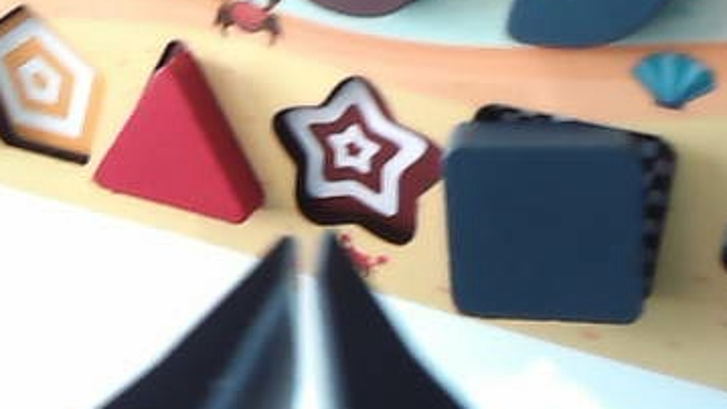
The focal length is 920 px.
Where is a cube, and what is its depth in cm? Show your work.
Location: (551, 217)
Opposite edges: (446, 205), (660, 236)
Size in the image = √((660 - 446)² + (236 - 205)²) = 216 px
Real size ≈ 3.7 cm
Distance = focal length · real size / size in the image = 920 · 3.7 / 216 = 15.8 cm
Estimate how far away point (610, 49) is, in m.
0.146
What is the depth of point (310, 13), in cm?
16.3
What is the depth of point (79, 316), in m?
0.211
